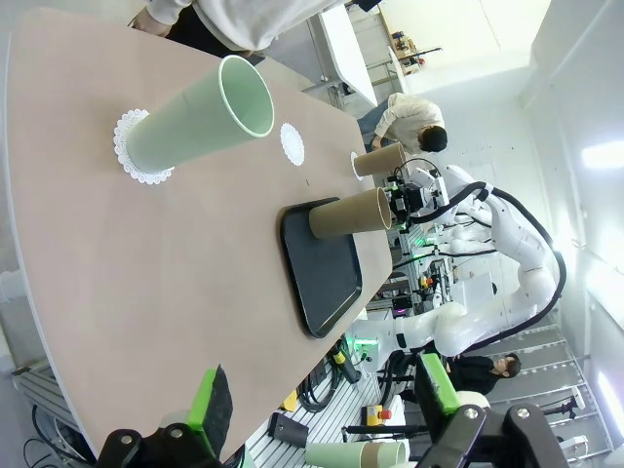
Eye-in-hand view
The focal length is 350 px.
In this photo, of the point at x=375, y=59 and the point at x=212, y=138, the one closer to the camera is the point at x=212, y=138.
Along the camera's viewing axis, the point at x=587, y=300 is 3289 millimeters out.
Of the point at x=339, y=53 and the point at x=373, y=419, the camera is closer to the point at x=373, y=419.
